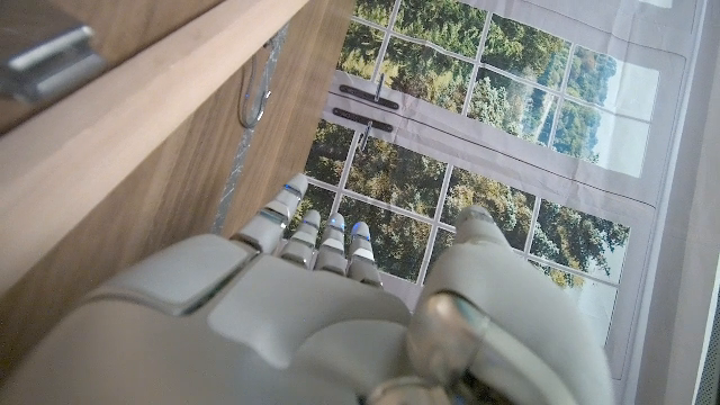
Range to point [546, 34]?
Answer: approximately 21.0 inches
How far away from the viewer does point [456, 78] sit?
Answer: approximately 20.1 inches
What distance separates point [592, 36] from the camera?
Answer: approximately 21.3 inches
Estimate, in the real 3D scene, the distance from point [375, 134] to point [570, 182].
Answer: approximately 16.0 inches
